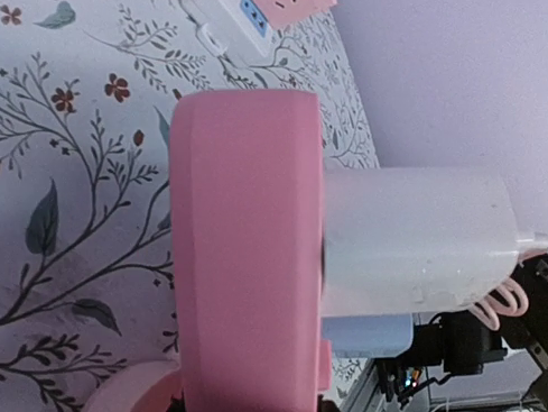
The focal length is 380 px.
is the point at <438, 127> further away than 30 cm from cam yes
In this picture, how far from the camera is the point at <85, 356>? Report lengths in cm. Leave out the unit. 13.3
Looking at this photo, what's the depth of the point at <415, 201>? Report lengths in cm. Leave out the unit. 8.6
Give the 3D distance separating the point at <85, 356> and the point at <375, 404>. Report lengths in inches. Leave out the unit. 14.8
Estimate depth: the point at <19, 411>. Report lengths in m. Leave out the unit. 0.102
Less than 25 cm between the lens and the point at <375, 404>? no
